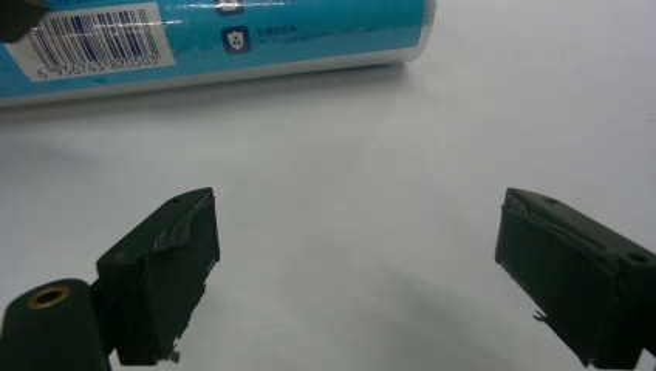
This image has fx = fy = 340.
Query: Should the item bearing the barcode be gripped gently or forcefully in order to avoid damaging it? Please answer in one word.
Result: Gently
Query: how far is the spot at (x=338, y=93) from the blue cylinder at (x=215, y=39) in real life
I need it in millimeters.
Result: Roughly 66 mm.
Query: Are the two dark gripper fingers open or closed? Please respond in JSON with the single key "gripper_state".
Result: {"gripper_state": "open"}
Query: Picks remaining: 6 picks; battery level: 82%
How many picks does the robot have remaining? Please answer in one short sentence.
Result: The robot has 6 picks remaining.
Query: Please determine how far apart the spot at (x=404, y=20) and the spot at (x=344, y=125) are. I need it in millimeters.
Result: Roughly 56 mm.
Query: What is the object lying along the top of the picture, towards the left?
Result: A blue cylinder with a barcode
